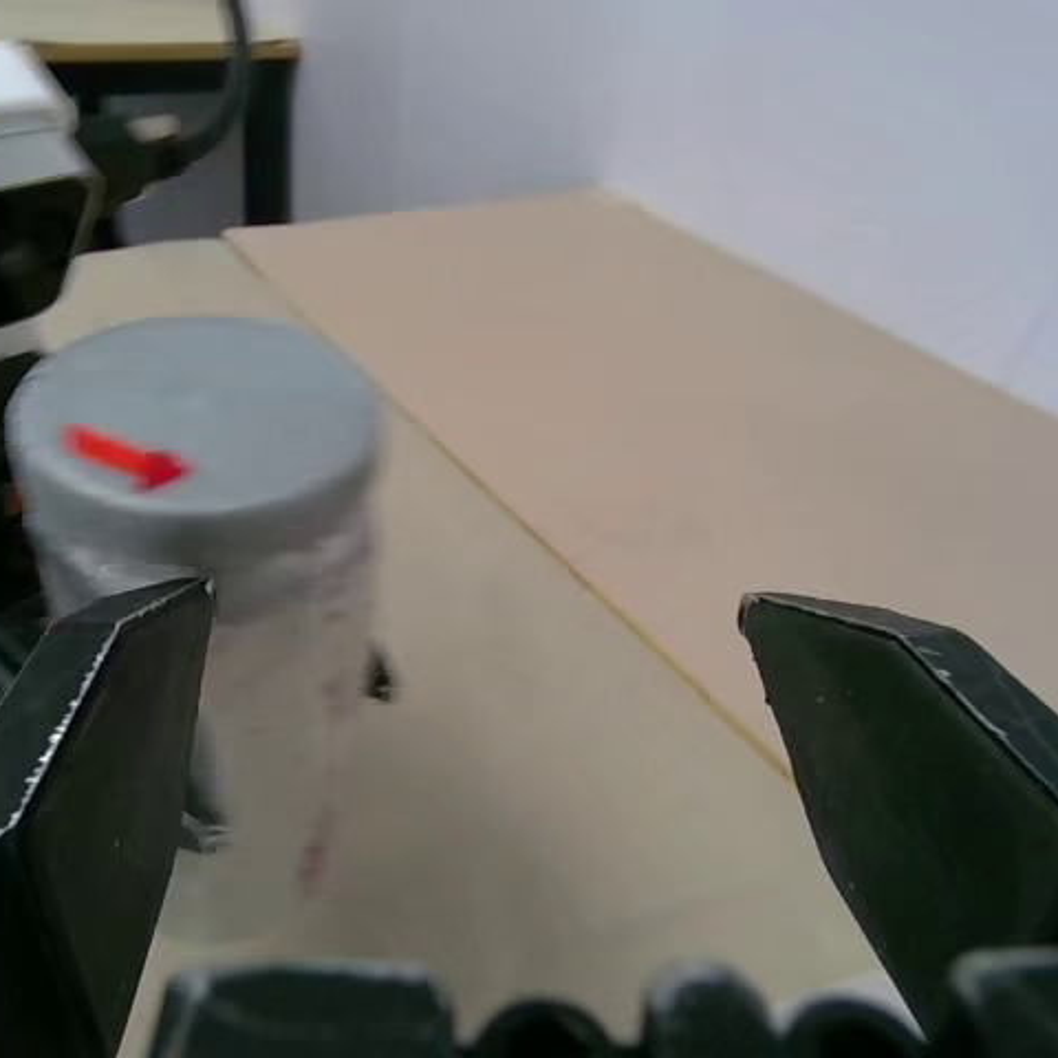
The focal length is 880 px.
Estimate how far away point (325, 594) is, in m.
0.129
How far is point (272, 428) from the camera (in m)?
0.124
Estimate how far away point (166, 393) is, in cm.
12.6
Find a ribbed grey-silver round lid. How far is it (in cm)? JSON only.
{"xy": [263, 413], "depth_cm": 12.6}
